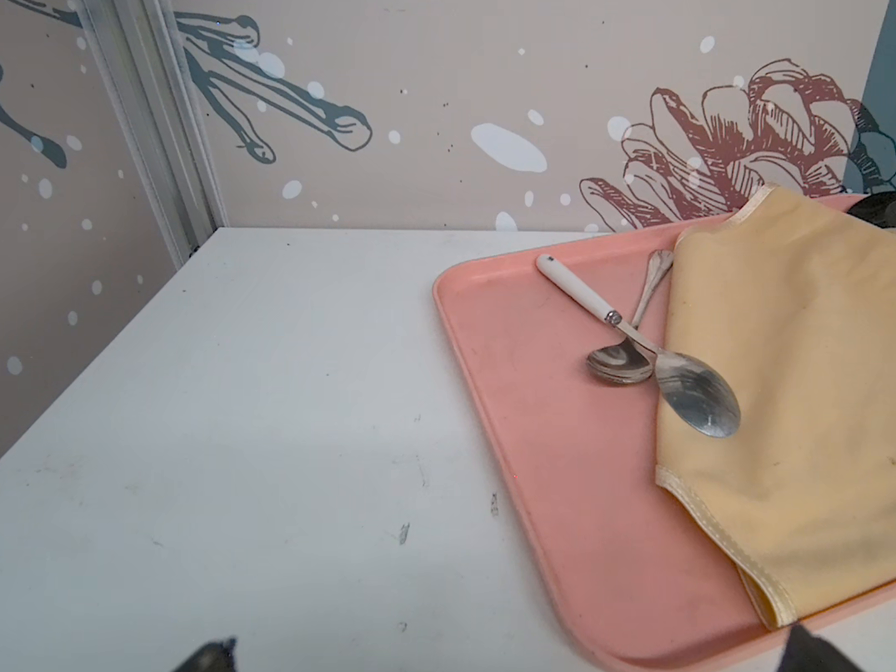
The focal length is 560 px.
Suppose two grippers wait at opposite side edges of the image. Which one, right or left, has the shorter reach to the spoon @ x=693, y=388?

Right

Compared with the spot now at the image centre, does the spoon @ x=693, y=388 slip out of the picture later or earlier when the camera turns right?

Later

